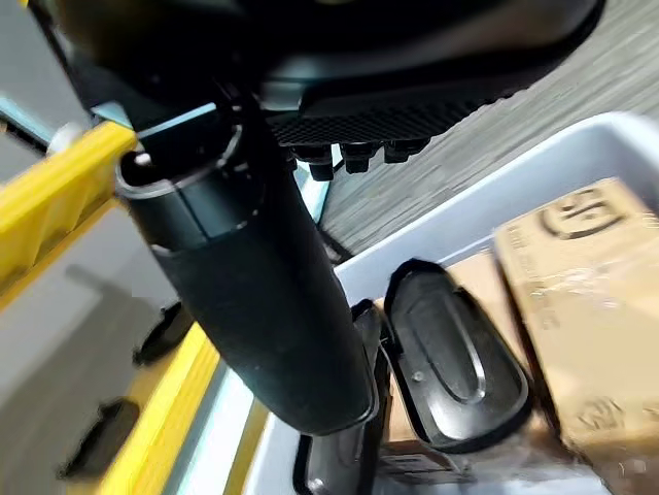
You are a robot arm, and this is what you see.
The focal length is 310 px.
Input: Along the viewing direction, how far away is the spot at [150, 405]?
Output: About 20.4 inches
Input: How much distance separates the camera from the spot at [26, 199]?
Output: About 21.1 inches
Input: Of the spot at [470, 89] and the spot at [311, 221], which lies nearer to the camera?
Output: The spot at [470, 89]
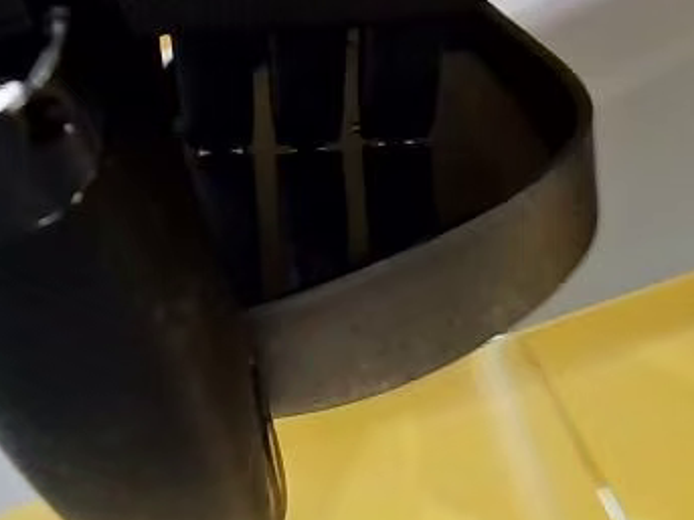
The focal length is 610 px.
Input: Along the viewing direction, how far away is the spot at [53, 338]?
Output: About 2.6 inches
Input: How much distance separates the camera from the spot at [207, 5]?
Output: About 2.5 inches
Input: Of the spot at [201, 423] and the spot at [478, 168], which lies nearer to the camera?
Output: The spot at [201, 423]
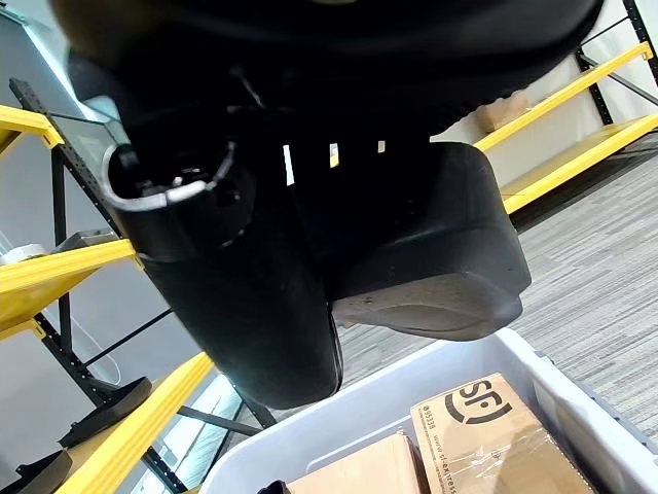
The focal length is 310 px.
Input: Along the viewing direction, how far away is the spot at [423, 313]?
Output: About 4.0 inches
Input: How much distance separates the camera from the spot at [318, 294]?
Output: About 3.4 inches
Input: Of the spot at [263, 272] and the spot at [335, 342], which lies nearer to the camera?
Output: The spot at [263, 272]
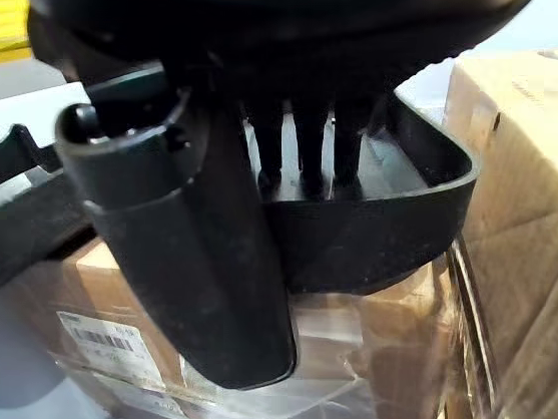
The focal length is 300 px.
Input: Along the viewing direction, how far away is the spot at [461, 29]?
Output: About 2.0 inches
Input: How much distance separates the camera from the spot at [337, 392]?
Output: About 5.4 inches
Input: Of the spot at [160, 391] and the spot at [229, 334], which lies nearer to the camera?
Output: The spot at [229, 334]
